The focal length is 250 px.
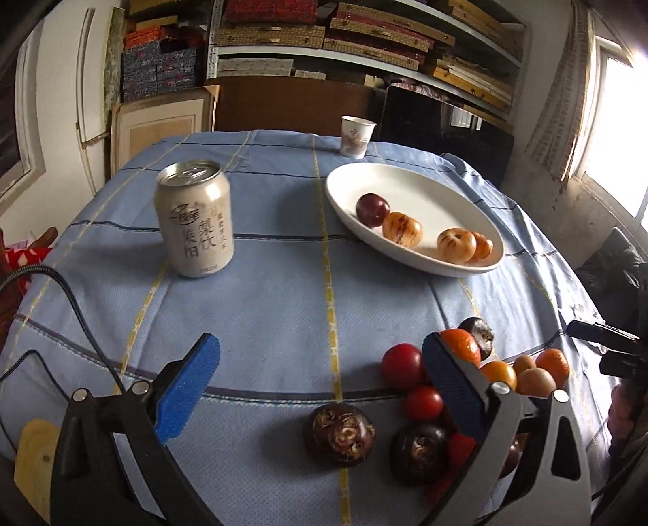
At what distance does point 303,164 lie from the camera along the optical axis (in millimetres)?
427

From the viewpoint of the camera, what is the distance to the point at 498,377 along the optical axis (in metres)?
0.13

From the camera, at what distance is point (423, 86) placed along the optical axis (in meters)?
1.08

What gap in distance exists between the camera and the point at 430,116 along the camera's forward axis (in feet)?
3.53

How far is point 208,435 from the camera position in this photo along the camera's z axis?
0.12 m

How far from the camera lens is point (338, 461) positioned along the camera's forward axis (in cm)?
10.3

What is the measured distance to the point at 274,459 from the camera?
4.43 inches

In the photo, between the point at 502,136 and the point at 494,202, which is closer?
the point at 494,202

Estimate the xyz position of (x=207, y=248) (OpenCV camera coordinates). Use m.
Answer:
(-0.091, -0.015, 0.185)

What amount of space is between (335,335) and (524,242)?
43.3 centimetres

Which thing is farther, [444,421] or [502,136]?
[502,136]

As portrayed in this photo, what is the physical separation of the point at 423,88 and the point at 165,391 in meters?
1.62

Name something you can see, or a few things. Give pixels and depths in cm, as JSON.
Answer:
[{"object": "white plate", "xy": [429, 190], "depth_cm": 38.6}, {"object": "pale drink can", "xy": [195, 219], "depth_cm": 16.3}, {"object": "dark red plum", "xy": [371, 208], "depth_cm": 26.5}, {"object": "paper cup", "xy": [355, 136], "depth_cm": 45.9}]

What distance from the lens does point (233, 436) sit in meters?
0.12

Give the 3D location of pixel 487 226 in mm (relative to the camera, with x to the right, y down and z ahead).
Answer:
(251, -60, 312)

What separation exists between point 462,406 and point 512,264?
0.34m

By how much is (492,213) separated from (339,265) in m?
0.38

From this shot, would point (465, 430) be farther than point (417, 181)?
No
